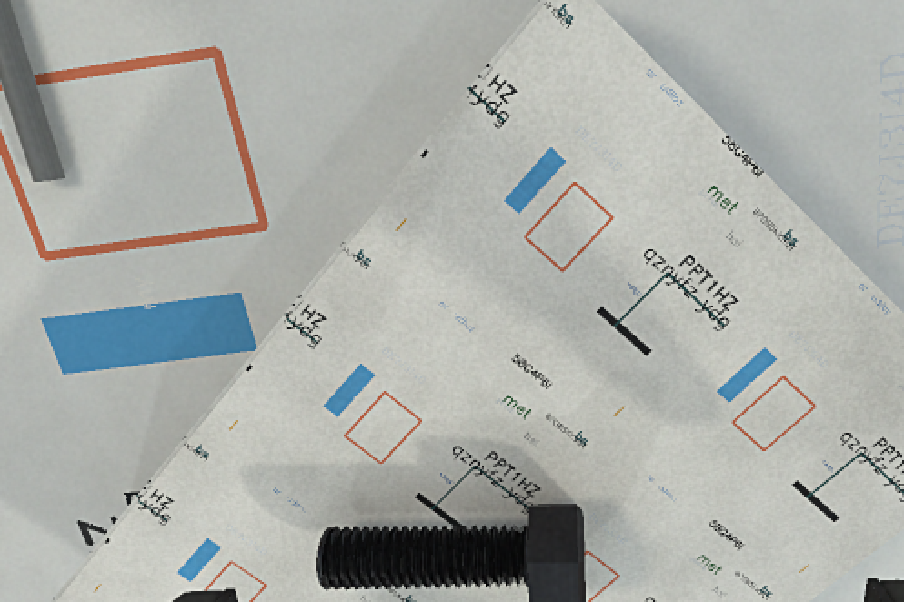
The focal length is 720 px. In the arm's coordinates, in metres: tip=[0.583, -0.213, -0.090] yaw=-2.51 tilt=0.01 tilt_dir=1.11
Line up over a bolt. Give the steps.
Bolt: at (466, 557)
Where the gripper would land: (549, 569)
Error right in the picture ≈ -0.016 m
Error up in the picture ≈ -0.001 m
Picture right, in the arm's axes = (cos(yaw), sin(yaw)) = (cos(-2.51), sin(-2.51)) = (-0.807, -0.590)
Picture up, in the arm's axes = (-sin(yaw), cos(yaw)) = (0.590, -0.807)
Move = error right × picture right + error up × picture up = -0.016 × (-0.807, -0.590) + (-0.001) × (0.590, -0.807) = (0.012, 0.010) m
Goal = tip + move = (0.583, -0.213) + (0.012, 0.010) = (0.595, -0.203) m
Length of the move = √(0.012² + 0.010²) = 0.016 m
Already lined up (within 0.02 m)? 0.016 < 0.02, so yes
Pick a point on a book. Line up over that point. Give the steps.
Book: at (519, 379)
Where the gripper would land: (549, 569)
Error right in the picture ≈ -0.005 m
Error up in the picture ≈ 0.029 m
Picture right, in the arm's axes = (cos(yaw), sin(yaw)) = (cos(-2.51), sin(-2.51)) = (-0.807, -0.590)
Picture up, in the arm's axes = (-sin(yaw), cos(yaw)) = (0.590, -0.807)
Move = error right × picture right + error up × picture up = -0.005 × (-0.807, -0.590) + 0.029 × (0.590, -0.807) = (0.021, -0.020) m
Goal = tip + move = (0.583, -0.213) + (0.021, -0.020) = (0.604, -0.233) m
Length of the move = √(0.021² + (-0.020)²) = 0.029 m
Already lined up (within 0.02 m)? 0.029 ≥ 0.02, so no
